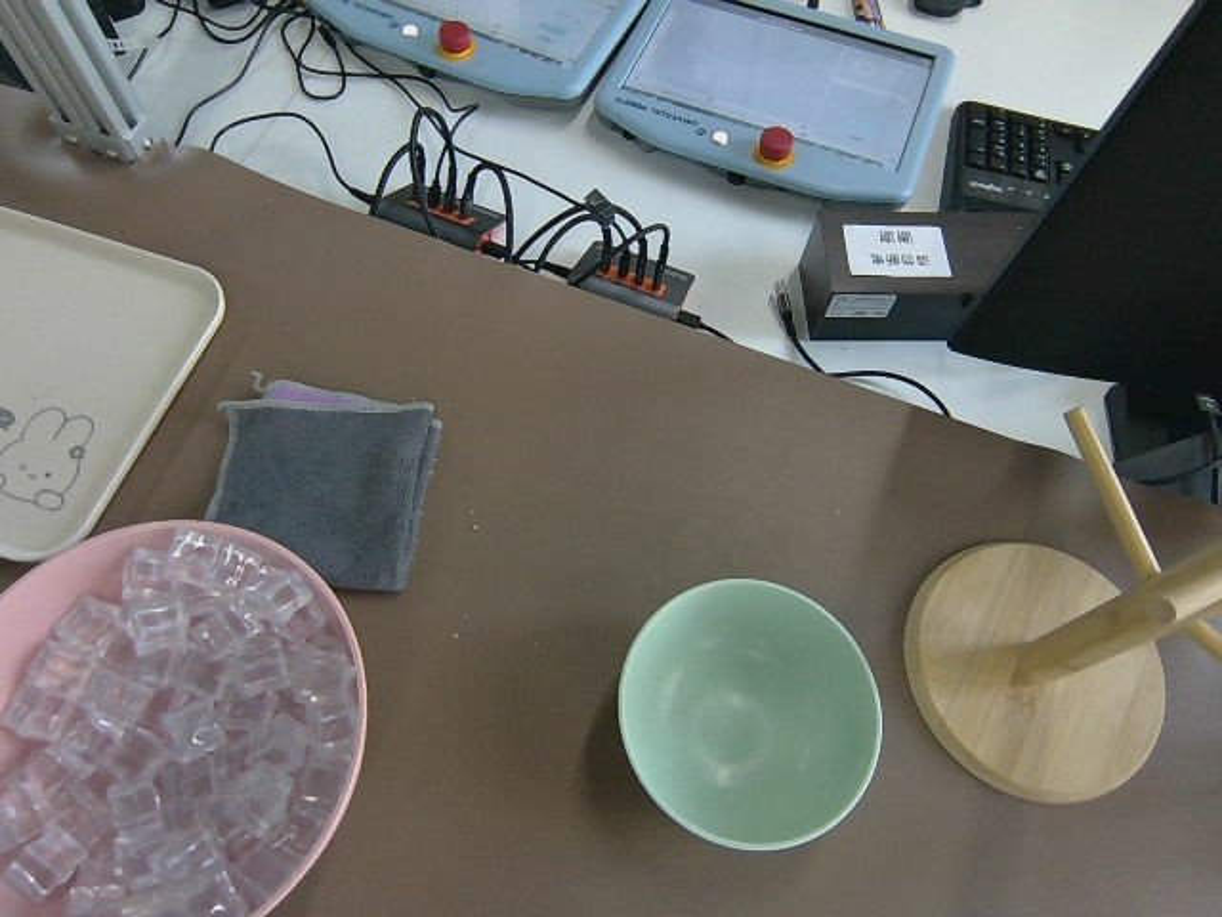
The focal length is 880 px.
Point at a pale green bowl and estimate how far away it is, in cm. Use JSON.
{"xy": [749, 692], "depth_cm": 49.3}
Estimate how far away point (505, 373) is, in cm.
59.2
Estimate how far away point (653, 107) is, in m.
0.801
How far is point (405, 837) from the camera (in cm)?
46.7
